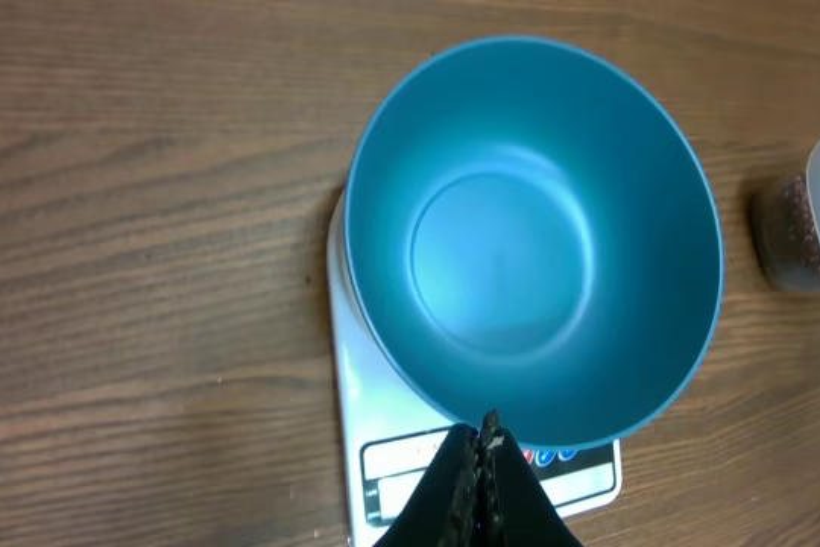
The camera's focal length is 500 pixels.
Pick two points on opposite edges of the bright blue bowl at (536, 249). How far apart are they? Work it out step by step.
True size ≈ 16.3 cm
Opposite edges: (533, 38), (533, 445)
Size in pixels = 445 − 38 = 407 px
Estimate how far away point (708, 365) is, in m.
0.341
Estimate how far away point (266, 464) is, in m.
0.234
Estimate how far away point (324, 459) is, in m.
0.243
